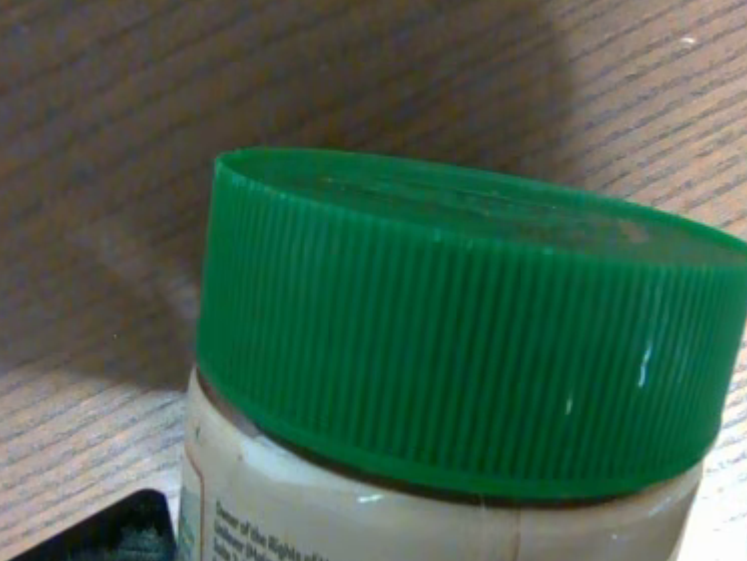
Vertical direction from the gripper axis to the green ribbed lid at (477, 325) in wrist view = up
depth at the pale jar at (415, 555) (centimeters) = 6.1
